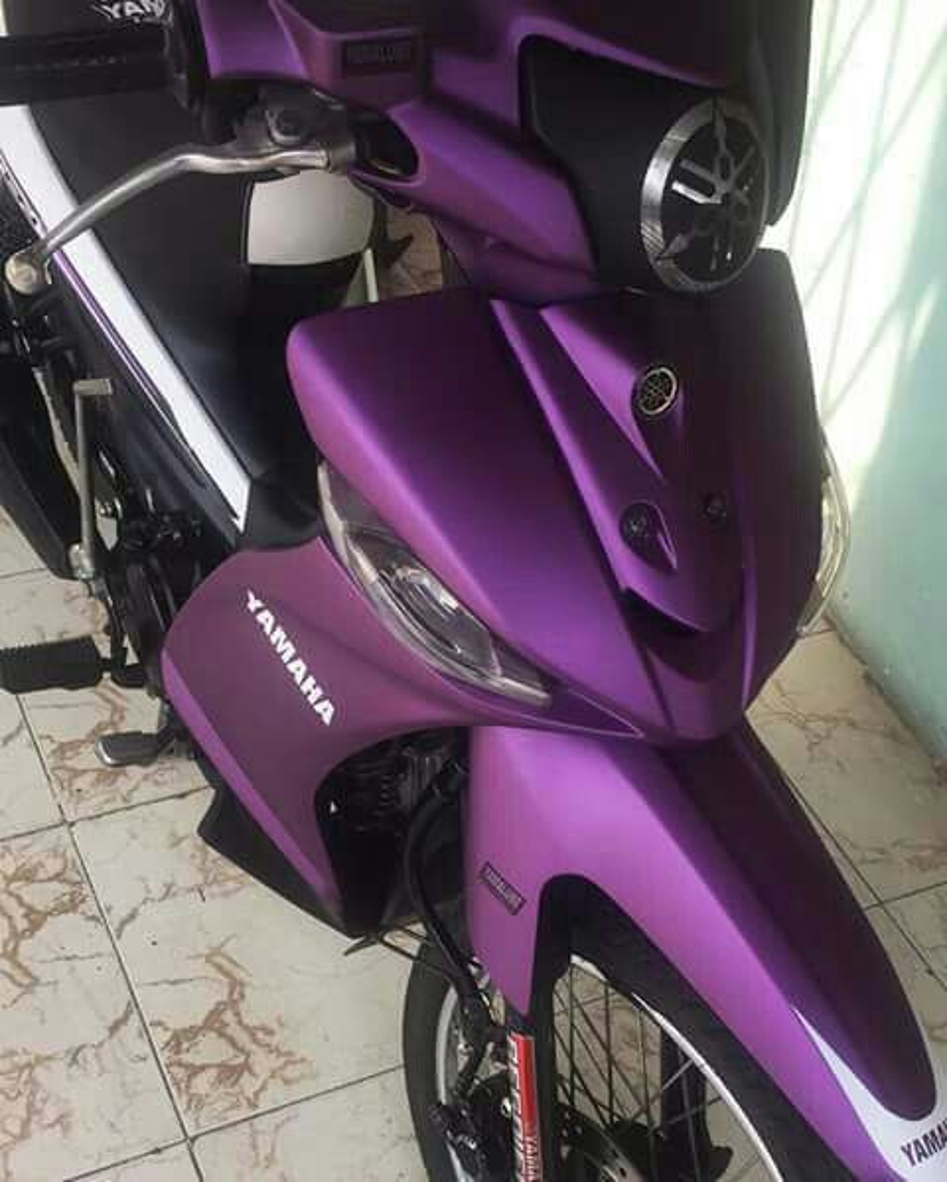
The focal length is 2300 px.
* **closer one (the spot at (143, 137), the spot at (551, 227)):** The spot at (551, 227)
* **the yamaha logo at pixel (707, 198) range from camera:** 1.38m
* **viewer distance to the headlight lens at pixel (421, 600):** 1.49m
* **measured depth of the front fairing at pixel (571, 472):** 1.44m
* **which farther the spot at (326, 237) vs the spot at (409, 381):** The spot at (326, 237)
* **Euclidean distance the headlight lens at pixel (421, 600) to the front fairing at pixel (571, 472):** 0.13m
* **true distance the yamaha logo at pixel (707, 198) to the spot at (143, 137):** 0.78m
